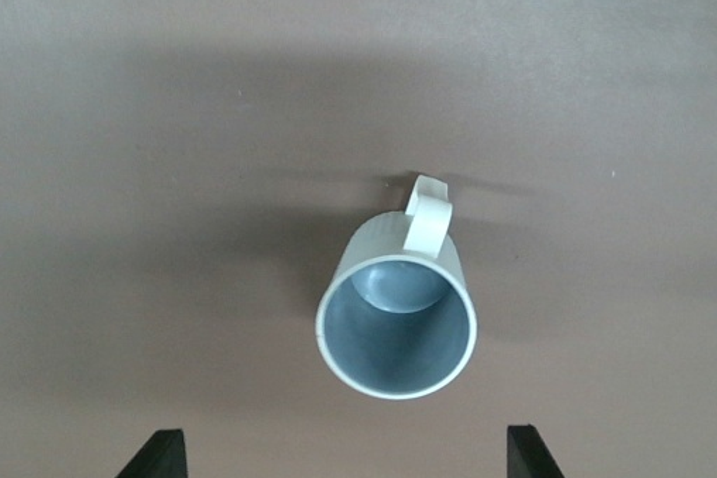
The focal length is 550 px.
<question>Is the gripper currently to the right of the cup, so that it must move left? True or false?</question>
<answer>False.</answer>
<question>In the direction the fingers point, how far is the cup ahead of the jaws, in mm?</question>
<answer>About 201 mm.</answer>
